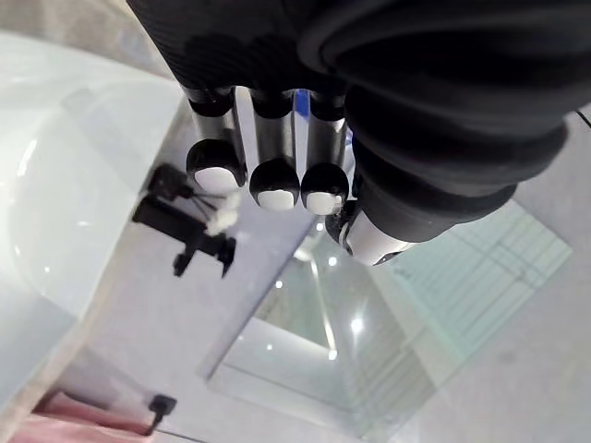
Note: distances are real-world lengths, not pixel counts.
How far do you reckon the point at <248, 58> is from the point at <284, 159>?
approximately 50 mm
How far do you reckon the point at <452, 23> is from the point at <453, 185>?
approximately 30 mm
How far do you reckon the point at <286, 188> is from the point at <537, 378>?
approximately 1353 mm
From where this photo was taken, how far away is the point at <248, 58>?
approximately 74 mm
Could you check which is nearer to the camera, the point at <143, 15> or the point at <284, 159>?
the point at <143, 15>
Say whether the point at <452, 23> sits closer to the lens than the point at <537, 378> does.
yes
